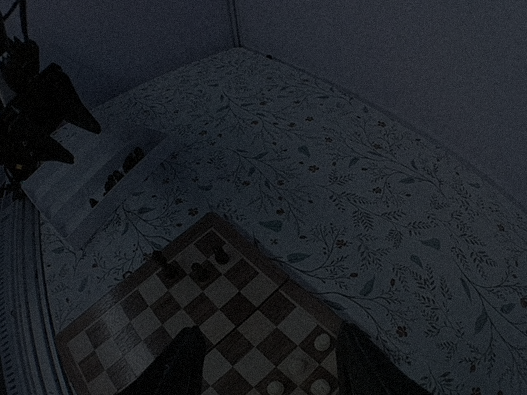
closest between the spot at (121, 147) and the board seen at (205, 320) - the board seen at (205, 320)
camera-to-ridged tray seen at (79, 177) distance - 0.491 m
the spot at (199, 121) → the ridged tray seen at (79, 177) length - 0.281 m
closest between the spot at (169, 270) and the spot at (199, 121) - the spot at (169, 270)
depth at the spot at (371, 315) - 0.285 m
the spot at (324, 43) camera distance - 0.610 m
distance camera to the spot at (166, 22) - 0.730 m
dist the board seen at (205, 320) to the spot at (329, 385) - 0.145 m
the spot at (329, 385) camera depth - 0.220 m
